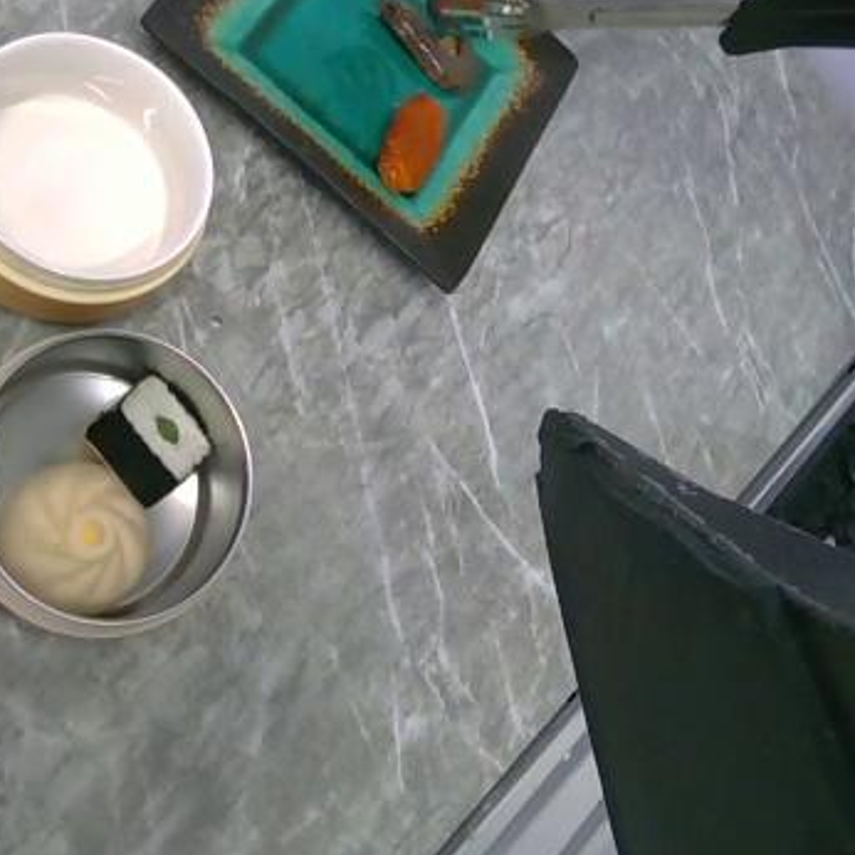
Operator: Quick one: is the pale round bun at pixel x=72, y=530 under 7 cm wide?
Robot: Yes
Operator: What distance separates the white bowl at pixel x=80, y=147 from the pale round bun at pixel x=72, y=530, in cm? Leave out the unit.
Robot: 17.2
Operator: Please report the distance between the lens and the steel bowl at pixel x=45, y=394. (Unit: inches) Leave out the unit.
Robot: 15.4
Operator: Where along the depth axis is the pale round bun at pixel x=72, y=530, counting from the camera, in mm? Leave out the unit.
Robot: 354
